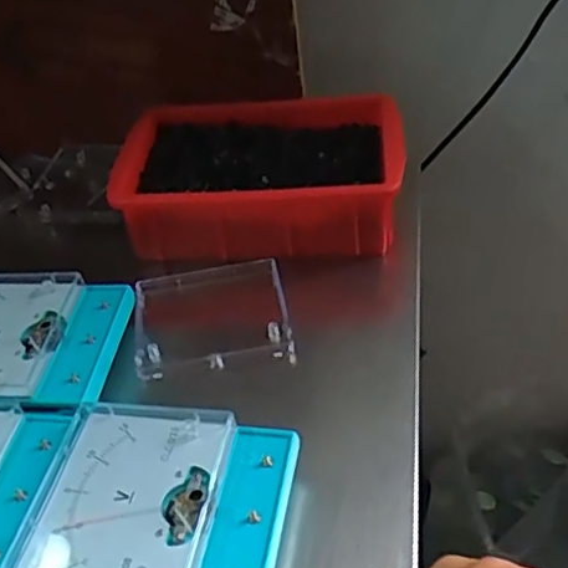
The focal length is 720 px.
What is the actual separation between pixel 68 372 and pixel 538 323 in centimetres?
62.9

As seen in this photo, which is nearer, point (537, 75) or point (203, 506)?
point (203, 506)

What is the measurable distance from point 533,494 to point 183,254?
635mm

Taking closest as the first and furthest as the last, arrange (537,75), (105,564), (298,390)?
1. (105,564)
2. (298,390)
3. (537,75)

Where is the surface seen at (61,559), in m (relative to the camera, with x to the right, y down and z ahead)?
(-0.097, 0.120, 0.313)

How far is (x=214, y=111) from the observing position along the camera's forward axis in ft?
1.85

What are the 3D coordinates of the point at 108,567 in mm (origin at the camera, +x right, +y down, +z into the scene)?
(-75, 122, 309)

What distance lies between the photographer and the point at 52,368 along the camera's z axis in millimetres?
410

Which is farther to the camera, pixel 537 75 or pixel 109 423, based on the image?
pixel 537 75

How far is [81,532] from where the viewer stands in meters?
0.32

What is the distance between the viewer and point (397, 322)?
18.97 inches

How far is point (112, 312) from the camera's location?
0.45 metres

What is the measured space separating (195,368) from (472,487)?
66.5cm

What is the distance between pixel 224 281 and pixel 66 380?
0.449 ft

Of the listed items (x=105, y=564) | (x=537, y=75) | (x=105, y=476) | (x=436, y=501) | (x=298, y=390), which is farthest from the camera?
(x=436, y=501)

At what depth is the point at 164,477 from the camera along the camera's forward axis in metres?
0.34

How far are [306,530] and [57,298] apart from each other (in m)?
0.21

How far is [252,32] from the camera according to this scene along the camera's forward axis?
1.734 ft

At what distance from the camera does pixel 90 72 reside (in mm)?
560

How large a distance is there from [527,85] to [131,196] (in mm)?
374

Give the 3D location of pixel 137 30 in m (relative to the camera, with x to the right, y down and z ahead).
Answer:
(-0.110, -0.190, 0.534)

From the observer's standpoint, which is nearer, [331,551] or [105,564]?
[105,564]

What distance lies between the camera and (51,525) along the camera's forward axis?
32.8cm
